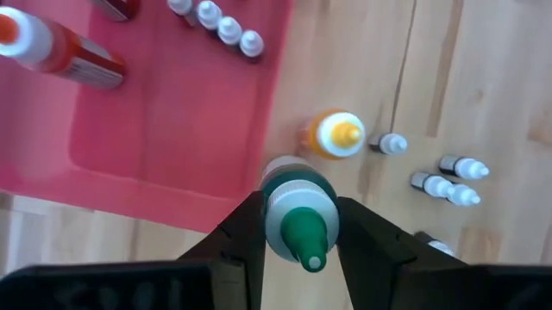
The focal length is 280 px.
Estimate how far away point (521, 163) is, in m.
0.268
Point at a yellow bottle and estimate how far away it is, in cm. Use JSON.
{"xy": [335, 136], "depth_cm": 16.2}
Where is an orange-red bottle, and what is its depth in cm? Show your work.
Position in the image: (52, 47)
Edge pixels: (51, 73), (67, 28)
Apparent size = sqrt((67 - 51)**2 + (73 - 28)**2) = 48 px
Real size ~ 3.1 cm
Depth = focal length * real size / apparent size = 280 * 3.1 / 48 = 18.1 cm
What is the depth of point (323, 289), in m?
0.274
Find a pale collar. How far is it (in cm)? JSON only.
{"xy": [280, 202], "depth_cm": 9.6}
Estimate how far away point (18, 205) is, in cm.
25.7
